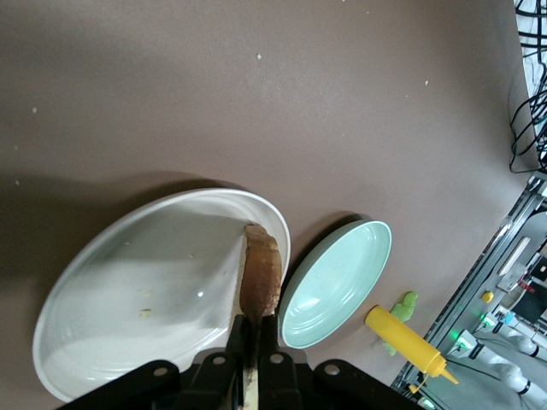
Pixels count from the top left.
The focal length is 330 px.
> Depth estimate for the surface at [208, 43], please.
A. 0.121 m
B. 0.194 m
B
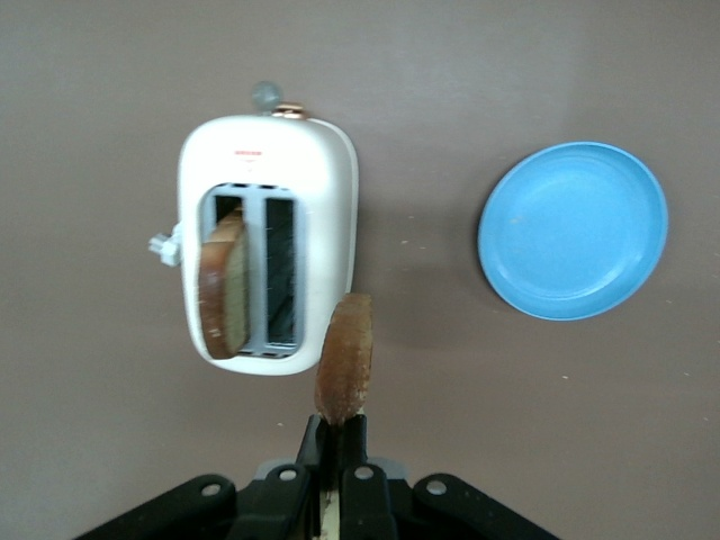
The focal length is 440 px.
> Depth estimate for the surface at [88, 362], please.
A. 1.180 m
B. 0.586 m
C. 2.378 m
B
